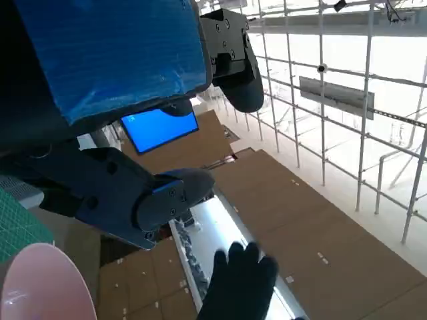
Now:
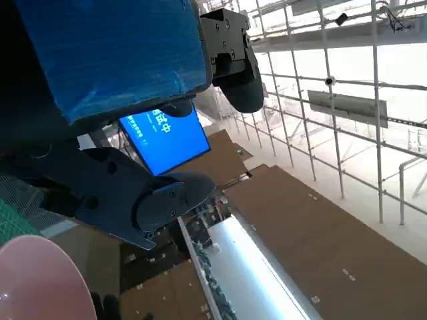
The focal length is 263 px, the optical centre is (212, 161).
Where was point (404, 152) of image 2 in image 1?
[386, 144]
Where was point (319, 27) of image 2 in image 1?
[316, 11]
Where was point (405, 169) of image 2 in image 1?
[385, 161]
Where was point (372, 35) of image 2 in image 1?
[368, 24]
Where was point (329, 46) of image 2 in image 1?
[324, 32]
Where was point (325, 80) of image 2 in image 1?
[317, 67]
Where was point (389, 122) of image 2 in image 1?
[375, 114]
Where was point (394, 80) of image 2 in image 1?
[385, 72]
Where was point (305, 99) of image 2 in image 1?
[296, 85]
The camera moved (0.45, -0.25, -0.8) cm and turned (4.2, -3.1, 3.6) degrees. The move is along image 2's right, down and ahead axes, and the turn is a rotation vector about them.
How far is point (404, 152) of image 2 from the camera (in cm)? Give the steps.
Same point in image 1: (386, 144)
Lens distortion: small
Without the rotation = (386, 144) rotated by (-4.2, 3.1, -3.6) degrees = (406, 151)
Shift in x = 406 - 404 = 2 px, too small to triangulate
Depth: about 266.0 cm
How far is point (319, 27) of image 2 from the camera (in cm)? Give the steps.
Same point in image 1: (316, 11)
Lens distortion: small
Without the rotation = (316, 11) rotated by (-4.2, 3.1, -3.6) degrees = (319, 26)
Shift in y = 26 - 27 = -1 px, too small to triangulate
Depth: about 298.3 cm
